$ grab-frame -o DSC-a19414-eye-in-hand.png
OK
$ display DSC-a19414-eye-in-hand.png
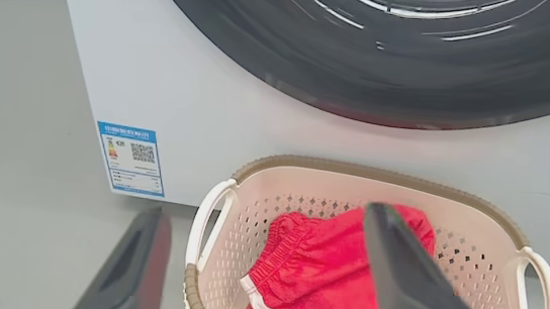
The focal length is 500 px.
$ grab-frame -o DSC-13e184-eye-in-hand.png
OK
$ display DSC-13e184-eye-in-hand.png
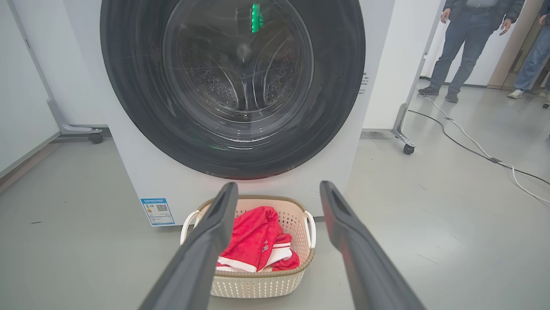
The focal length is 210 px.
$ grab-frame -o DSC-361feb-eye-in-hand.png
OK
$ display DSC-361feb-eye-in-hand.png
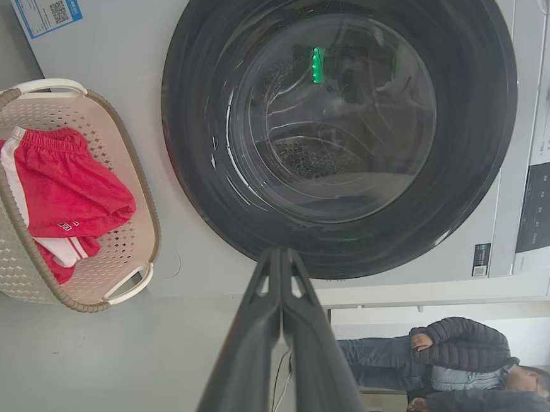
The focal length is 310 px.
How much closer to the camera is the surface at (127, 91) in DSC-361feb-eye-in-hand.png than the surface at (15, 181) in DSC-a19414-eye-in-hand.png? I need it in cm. 16.1 cm.
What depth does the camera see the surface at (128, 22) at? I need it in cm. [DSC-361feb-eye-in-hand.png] 41.7 cm.
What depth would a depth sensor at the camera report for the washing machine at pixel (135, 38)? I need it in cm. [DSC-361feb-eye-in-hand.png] 42.3 cm.
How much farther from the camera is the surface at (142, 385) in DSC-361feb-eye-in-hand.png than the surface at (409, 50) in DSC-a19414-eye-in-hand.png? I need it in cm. 21.9 cm.
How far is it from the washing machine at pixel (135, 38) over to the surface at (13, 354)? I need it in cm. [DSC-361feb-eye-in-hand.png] 45.1 cm.
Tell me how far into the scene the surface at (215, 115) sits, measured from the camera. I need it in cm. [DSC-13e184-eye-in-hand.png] 44.8 cm.
